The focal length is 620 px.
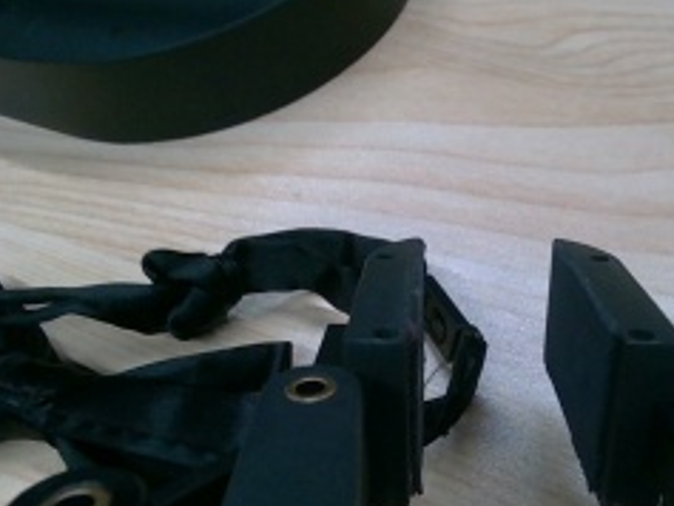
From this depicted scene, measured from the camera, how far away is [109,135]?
0.632ft

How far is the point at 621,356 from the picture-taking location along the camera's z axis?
68 mm

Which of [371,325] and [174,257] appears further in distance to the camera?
[174,257]

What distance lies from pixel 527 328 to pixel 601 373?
0.058 metres

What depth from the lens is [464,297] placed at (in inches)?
5.43

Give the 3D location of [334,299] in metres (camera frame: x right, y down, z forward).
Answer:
(0.000, 0.010, 0.133)

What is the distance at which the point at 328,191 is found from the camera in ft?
0.541

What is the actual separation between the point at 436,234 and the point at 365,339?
7.9cm

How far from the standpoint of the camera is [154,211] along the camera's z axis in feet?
0.579

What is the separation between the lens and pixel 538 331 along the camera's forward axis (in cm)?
12.9

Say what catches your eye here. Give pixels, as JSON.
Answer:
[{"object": "bow tie", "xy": [7, 356]}]

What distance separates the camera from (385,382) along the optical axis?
74 mm

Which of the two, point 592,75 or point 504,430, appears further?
point 592,75

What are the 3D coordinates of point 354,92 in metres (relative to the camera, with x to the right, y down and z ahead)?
(0.006, -0.047, 0.183)

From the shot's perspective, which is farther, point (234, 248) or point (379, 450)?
point (234, 248)

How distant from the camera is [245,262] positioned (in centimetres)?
14.0

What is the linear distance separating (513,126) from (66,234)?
12.4 cm

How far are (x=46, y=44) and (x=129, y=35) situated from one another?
31mm
